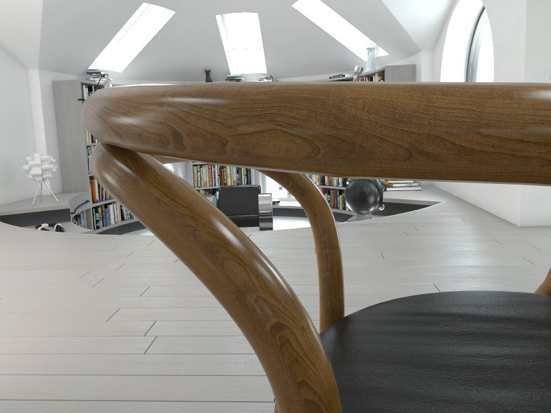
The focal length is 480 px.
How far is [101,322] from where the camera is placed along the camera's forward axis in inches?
70.4

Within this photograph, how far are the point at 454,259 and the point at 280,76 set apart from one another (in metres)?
5.62

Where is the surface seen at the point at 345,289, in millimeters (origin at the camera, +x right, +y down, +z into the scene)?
(300, 418, 2056)

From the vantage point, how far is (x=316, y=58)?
693 centimetres

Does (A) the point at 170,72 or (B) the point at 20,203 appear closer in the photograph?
(B) the point at 20,203

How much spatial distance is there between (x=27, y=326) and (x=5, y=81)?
13.9 ft

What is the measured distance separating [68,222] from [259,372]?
401 centimetres

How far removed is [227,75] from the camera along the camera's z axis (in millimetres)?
7358

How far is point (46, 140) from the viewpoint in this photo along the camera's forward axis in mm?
5626

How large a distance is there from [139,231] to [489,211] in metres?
4.77

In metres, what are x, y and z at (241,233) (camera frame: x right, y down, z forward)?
(-0.02, 0.02, 0.23)

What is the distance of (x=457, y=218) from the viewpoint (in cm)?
345

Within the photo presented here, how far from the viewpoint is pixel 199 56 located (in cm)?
707

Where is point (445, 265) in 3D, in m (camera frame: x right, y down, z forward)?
(0.84, 0.36, 2.34)

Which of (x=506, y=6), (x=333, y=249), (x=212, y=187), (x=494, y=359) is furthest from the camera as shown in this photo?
(x=212, y=187)

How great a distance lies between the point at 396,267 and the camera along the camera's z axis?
2.34 m

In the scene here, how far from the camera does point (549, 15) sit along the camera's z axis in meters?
2.95

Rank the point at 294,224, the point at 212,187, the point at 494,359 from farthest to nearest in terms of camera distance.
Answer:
the point at 212,187, the point at 294,224, the point at 494,359

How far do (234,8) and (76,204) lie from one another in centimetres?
322

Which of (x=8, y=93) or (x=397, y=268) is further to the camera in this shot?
(x=8, y=93)

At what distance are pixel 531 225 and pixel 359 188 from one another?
1.33 m

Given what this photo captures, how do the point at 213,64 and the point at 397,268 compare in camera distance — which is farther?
the point at 213,64

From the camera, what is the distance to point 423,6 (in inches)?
176
